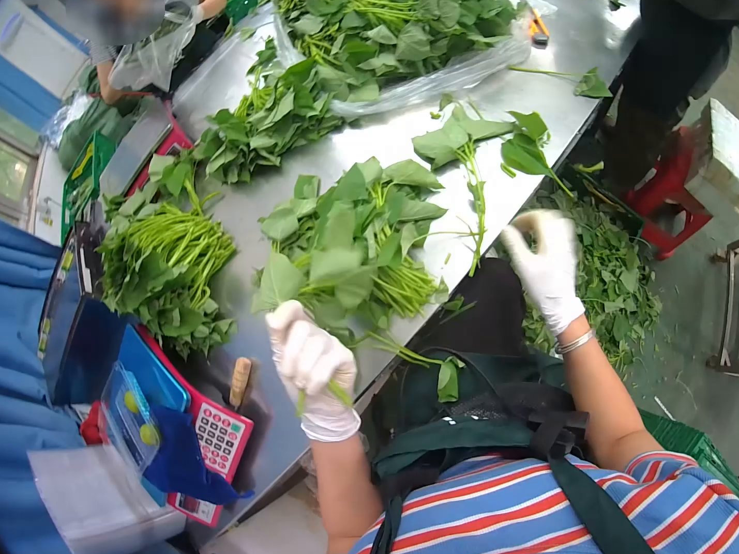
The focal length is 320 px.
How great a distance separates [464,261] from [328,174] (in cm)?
28.1

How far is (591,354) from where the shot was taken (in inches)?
11.58

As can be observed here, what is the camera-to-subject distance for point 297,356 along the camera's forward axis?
0.26 metres

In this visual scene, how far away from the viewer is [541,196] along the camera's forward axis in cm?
95.9

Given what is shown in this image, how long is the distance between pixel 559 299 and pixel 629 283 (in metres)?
0.80

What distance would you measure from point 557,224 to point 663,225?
1.24 metres

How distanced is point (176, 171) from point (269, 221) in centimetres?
29.8

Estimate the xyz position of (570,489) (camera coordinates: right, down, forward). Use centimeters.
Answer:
(14.5, 16.4, 16.2)

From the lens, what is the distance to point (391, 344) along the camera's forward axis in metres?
0.43

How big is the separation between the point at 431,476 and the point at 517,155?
44.1 cm

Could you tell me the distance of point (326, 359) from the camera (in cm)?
26.4

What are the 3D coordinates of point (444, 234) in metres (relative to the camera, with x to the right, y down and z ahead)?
(0.107, -0.061, 0.444)

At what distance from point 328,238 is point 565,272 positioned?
0.915 ft

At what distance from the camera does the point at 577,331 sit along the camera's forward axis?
0.30 meters

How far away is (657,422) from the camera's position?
0.67 meters

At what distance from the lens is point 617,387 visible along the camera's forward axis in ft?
0.89

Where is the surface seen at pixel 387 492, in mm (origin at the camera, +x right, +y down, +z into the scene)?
(11, 196, 241)

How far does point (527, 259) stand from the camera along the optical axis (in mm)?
322
